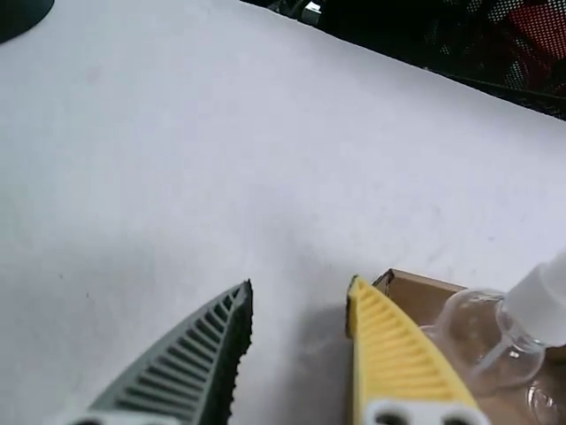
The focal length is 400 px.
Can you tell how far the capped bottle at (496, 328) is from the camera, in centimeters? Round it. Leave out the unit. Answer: 16
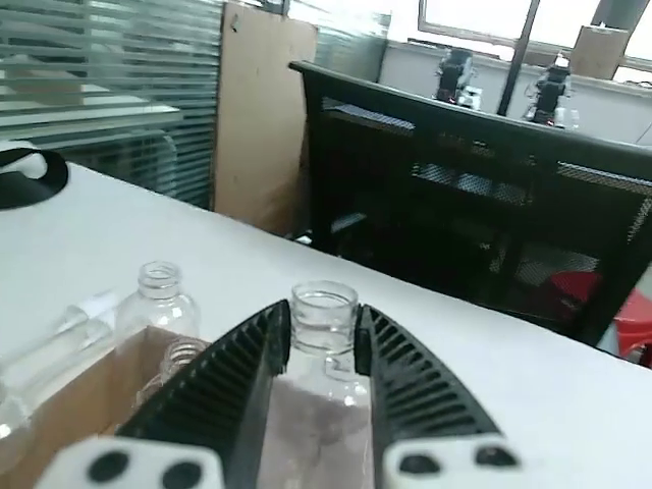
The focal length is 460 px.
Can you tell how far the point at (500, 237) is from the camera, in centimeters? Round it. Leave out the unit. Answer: 60
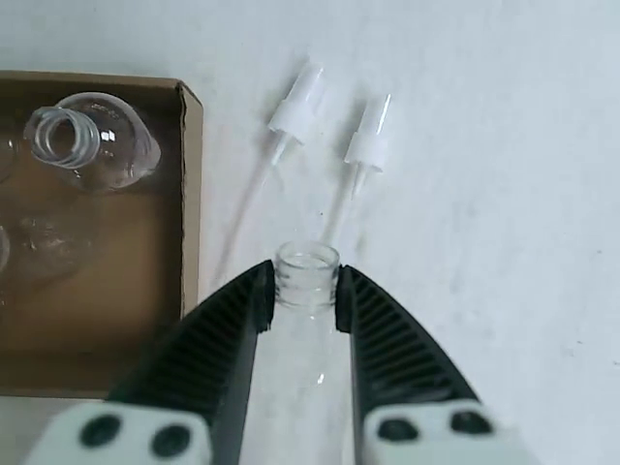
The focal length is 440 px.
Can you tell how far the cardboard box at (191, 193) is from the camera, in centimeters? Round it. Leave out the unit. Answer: 23
